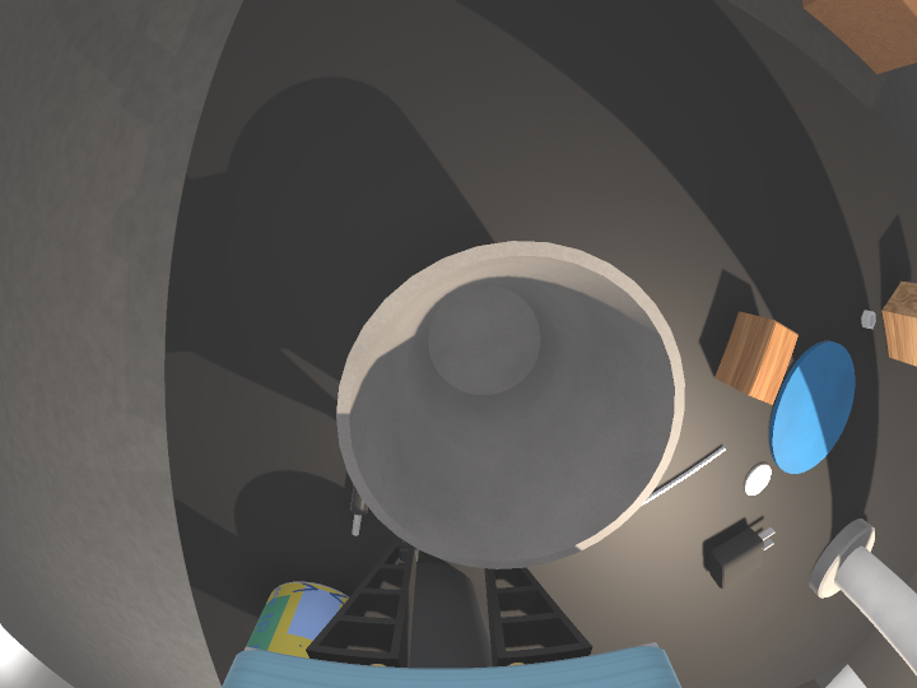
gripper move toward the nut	300 mm right; 84 mm up; 45 mm forward
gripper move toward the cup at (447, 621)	2 mm left; 61 mm down; 5 mm back
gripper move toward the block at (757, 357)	154 mm right; 64 mm up; 23 mm forward
